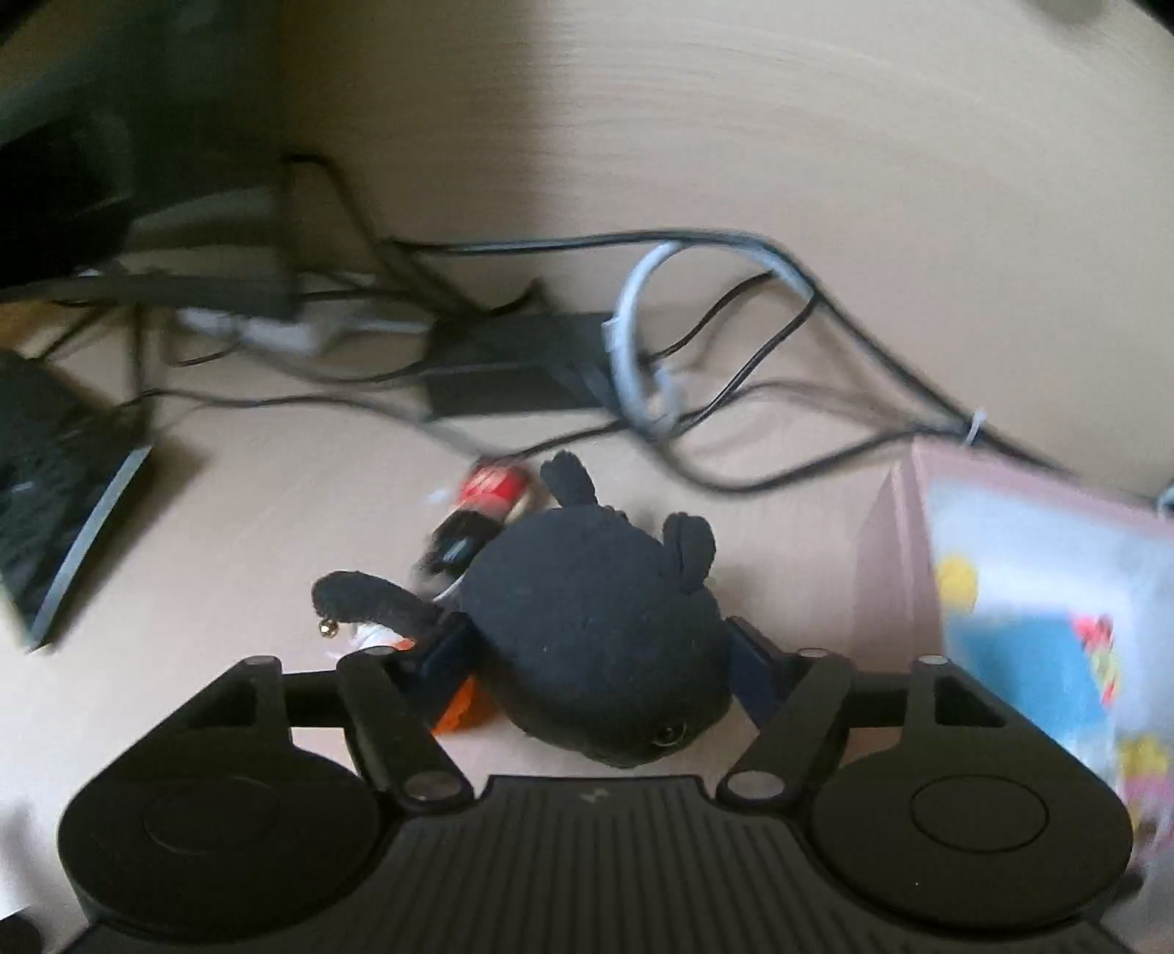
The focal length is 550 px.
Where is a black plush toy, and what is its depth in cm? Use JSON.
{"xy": [605, 654], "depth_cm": 11.0}
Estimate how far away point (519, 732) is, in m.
0.18
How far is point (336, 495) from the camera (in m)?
0.25
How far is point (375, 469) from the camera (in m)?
0.26
